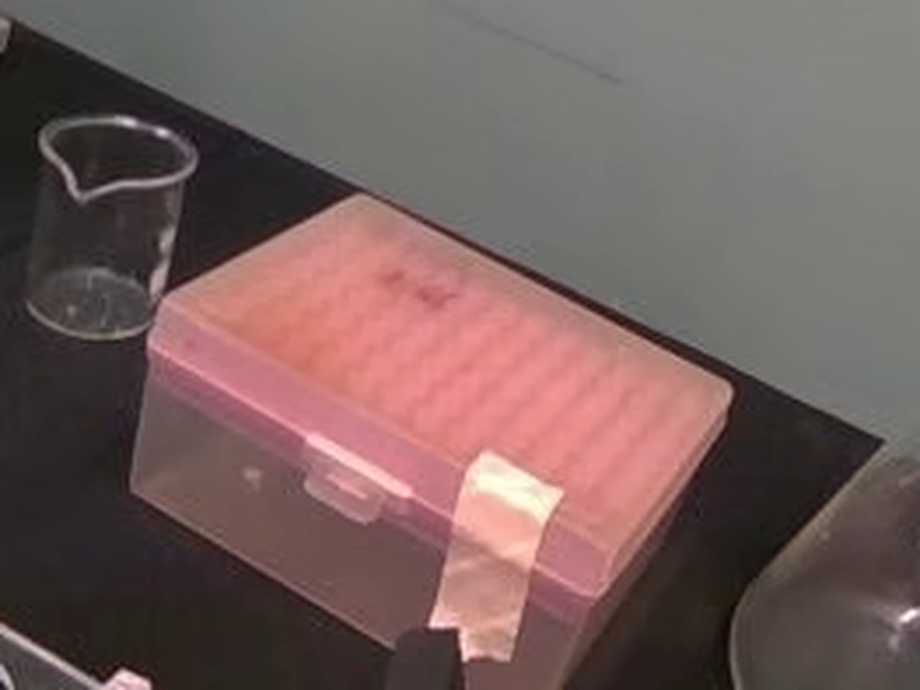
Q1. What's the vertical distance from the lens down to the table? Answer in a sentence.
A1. The lens's height over the table is 0.247 metres.

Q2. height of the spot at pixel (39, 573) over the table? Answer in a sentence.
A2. Relative to the table, the height of the spot at pixel (39, 573) is 0.000 metres.

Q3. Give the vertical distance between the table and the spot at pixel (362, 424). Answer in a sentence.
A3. Relative to the table, the height of the spot at pixel (362, 424) is 0.054 metres.

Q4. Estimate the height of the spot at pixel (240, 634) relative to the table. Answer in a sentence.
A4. The spot at pixel (240, 634) is 0.000 metres above the table.

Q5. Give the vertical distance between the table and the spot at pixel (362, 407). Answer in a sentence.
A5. Relative to the table, the height of the spot at pixel (362, 407) is 0.055 metres.

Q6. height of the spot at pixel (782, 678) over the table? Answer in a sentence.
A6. Measured up from the table, the spot at pixel (782, 678) is at 0.016 metres.

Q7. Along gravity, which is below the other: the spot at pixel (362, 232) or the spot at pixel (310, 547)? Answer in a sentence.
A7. Of the spot at pixel (362, 232) and the spot at pixel (310, 547), the spot at pixel (310, 547) is lower.

